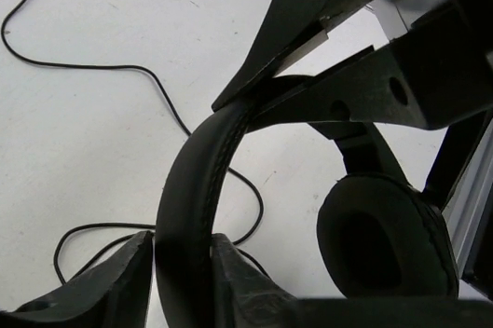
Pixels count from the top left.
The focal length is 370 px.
### If a flashlight at the padded headband @ (x=197, y=175) were aimed straight at the headphones @ (x=383, y=239), which way across the photo would its beam point, left or right?
right

### Cropping slivers off the image's upper edge, which object is lost sooner, the headphones @ (x=383, y=239) or the padded headband @ (x=197, y=175)?
the padded headband

### Suppose you tipped the photo onto its side so its top edge faced right. Which of the headphones @ (x=383, y=239) or the padded headband @ (x=197, y=175) would sit nearer the left edge?
the headphones

### Coming at the headphones @ (x=383, y=239) from the side opposite the gripper: is that from the right or left in the image?
right

